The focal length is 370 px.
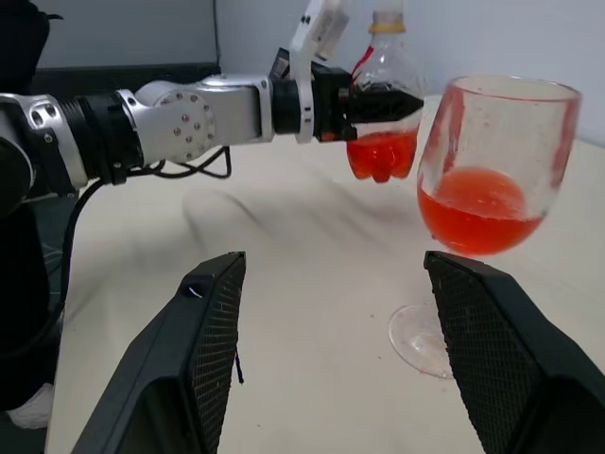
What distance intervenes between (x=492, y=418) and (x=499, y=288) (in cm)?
2.5

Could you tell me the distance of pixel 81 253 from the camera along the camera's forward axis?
0.327 m

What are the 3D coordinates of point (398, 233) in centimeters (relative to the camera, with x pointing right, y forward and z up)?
(9.7, 35.7, -0.7)

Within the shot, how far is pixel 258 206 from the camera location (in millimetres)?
398

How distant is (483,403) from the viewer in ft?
0.241

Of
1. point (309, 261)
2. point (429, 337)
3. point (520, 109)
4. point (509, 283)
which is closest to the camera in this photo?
point (509, 283)

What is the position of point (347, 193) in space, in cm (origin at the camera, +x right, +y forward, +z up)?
(5.7, 42.3, 3.7)

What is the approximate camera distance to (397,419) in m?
0.206

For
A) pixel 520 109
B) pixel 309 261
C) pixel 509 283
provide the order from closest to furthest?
pixel 509 283 < pixel 520 109 < pixel 309 261

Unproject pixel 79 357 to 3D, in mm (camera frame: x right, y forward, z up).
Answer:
(-144, 245, -87)

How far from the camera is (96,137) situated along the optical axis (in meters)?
0.258

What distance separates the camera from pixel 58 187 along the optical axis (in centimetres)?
25.9

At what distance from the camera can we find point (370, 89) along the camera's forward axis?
11.89 inches

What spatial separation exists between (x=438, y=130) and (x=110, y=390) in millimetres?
179

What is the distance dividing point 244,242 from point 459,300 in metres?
0.275

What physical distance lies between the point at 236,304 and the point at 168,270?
0.793ft

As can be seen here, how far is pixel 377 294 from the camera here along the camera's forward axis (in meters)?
0.285

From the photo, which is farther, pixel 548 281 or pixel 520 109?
pixel 548 281

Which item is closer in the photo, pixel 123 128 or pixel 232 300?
pixel 232 300

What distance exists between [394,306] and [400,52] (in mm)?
206

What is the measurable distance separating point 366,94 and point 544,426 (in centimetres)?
27.9

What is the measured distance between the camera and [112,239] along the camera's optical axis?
0.347m

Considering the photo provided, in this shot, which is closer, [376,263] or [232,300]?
[232,300]
